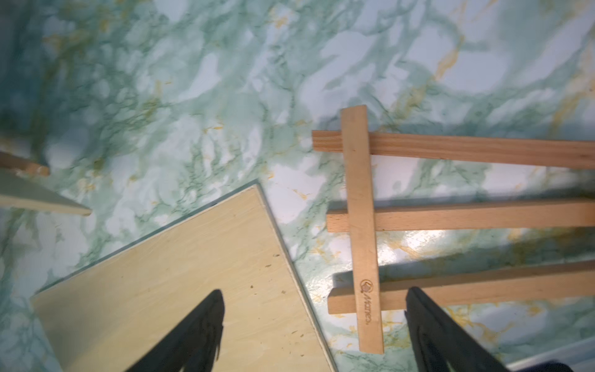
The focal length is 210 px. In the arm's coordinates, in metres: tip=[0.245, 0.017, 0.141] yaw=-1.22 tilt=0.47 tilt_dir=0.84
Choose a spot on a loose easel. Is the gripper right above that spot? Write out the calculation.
Loose easel: at (364, 225)
Spot straight below the gripper: (336, 230)
Offset right in the picture ≈ 0.025 m
Offset up in the picture ≈ 0.014 m
Picture right, in the arm's axes = (cos(yaw), sin(yaw)) = (cos(-1.22), sin(-1.22)) = (0.344, -0.939)
Picture up, in the arm's axes = (-sin(yaw), cos(yaw)) = (0.939, 0.344)
Move = offset right * picture right + offset up * picture up = 0.025 * (0.344, -0.939) + 0.014 * (0.939, 0.344) = (0.022, -0.019) m
Target = tip + move = (0.245, 0.017) + (0.022, -0.019) = (0.267, -0.002) m
Distance to move = sqrt(0.022^2 + (-0.019)^2) = 0.029 m
Lined up (within 0.02 m)? 0.029 >= 0.02, so no
